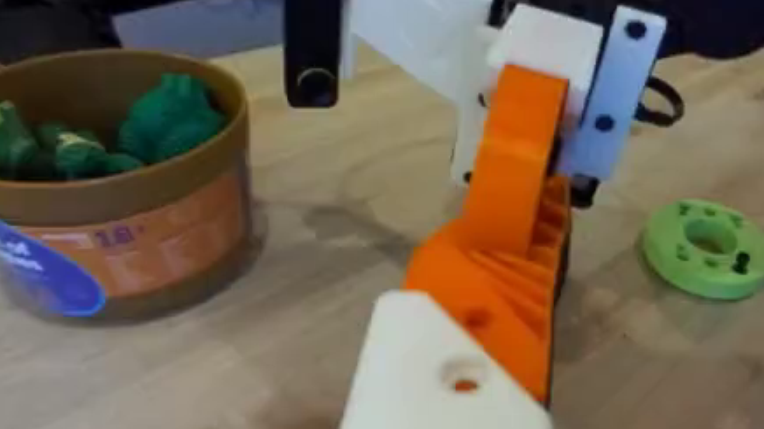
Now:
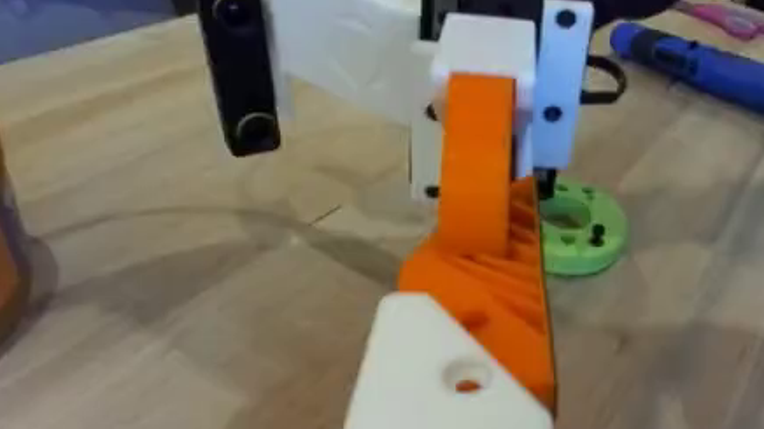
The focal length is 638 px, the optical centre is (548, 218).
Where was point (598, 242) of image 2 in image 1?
[741, 270]
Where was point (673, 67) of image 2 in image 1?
out of view
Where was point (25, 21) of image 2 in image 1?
[249, 19]
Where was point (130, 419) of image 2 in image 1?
[314, 359]
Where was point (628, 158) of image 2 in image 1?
out of view
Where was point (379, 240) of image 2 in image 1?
hidden
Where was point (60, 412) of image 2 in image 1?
[262, 343]
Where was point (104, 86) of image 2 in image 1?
hidden
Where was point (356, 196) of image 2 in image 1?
hidden
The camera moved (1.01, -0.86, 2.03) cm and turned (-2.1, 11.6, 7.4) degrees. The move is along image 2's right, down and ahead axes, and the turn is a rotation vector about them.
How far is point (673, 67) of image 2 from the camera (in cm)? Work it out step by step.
In image 1: out of view, so can't triangulate
Depth by eye ≈ 67.5 cm
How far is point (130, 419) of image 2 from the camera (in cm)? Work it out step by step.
In image 1: (314, 359)
Lens distortion: small
With the camera's turn undone = (314, 359) rotated by (2.1, -11.6, -7.4) degrees = (178, 388)
Parallax in x = 178 - 130 = 48 px
Pixels from centre = 178 - 548 = -370 px
Depth = (focal length · move right - pixels from centre · move ahead) / parallax = (638 · 1.01 - (-370) · 2.03) / 48 = (644.38 - (-751.1)) / 48 = 1395.48 / 48 = 29.1 cm
